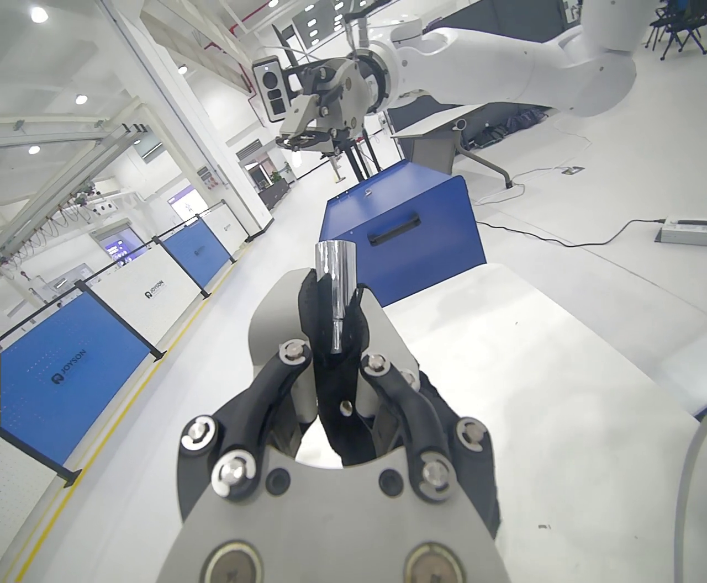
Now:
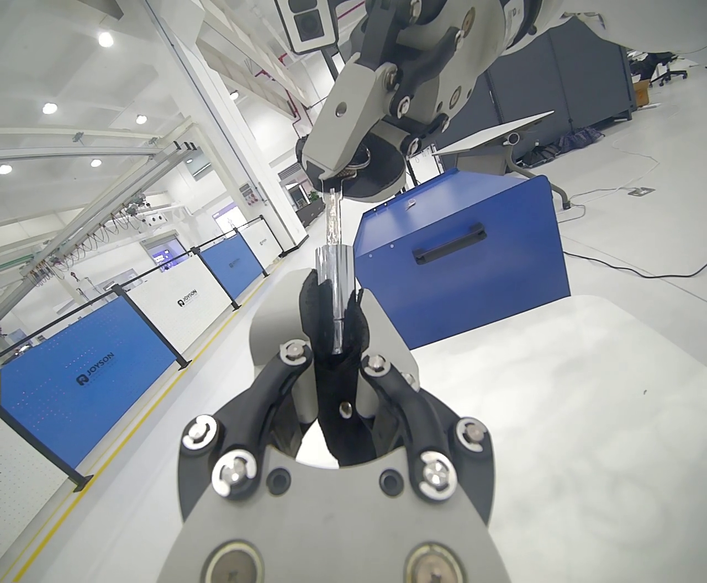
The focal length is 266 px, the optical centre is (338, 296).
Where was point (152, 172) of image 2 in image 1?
[101, 158]
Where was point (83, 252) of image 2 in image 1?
[30, 249]
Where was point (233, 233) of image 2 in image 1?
[195, 219]
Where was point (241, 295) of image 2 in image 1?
[209, 283]
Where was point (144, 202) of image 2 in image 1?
[94, 190]
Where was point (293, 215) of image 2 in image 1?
[255, 197]
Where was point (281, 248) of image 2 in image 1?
[247, 233]
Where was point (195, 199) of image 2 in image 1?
[147, 183]
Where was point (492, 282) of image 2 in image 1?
[428, 258]
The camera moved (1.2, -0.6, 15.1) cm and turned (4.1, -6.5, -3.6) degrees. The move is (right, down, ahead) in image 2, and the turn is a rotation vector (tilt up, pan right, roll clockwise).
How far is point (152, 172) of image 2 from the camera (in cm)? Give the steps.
Match in image 1: (101, 158)
Lens distortion: too large to triangulate
Depth ≈ 550.4 cm
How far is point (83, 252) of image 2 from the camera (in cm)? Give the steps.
Match in image 1: (30, 249)
Lens distortion: too large to triangulate
Depth ≈ 622.6 cm
